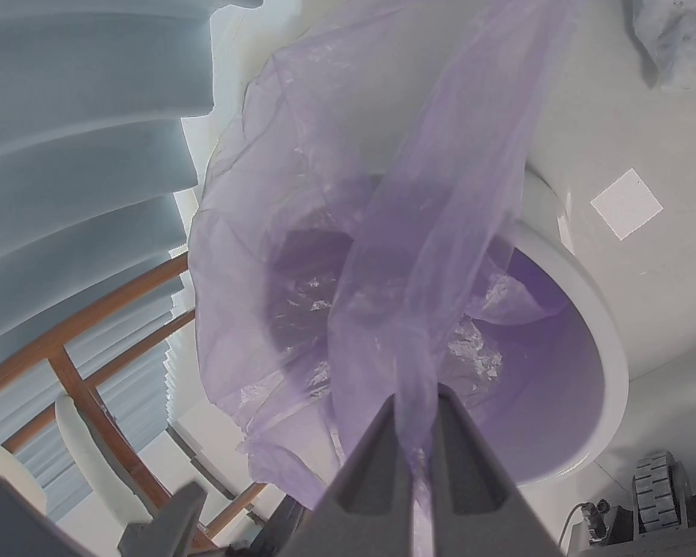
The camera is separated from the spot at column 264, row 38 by 38.6 centimeters.
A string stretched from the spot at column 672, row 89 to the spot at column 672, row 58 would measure 2.8 centimeters.
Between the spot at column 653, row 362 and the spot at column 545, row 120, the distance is 33.1 centimeters.
